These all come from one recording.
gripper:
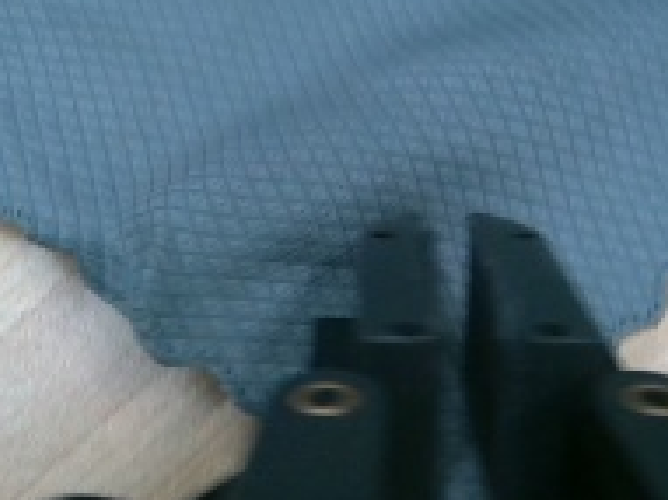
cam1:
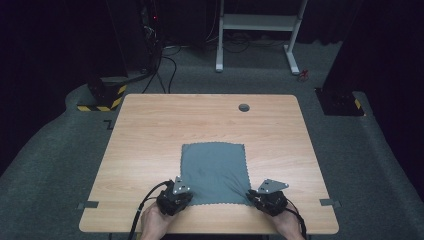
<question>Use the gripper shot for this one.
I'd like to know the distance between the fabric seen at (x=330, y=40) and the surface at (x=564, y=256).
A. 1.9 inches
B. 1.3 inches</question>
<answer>A.</answer>
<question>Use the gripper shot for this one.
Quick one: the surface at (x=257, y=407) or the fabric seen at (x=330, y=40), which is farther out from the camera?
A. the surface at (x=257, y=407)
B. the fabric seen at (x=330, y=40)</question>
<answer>B.</answer>
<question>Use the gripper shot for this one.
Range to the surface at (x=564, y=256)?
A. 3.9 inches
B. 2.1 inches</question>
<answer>A.</answer>
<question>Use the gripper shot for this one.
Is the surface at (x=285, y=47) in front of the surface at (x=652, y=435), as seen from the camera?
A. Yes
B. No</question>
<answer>B.</answer>
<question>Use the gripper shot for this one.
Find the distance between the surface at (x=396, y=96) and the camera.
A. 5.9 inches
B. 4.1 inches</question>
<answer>B.</answer>
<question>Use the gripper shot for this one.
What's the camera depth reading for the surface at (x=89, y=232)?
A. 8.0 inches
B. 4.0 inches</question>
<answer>B.</answer>
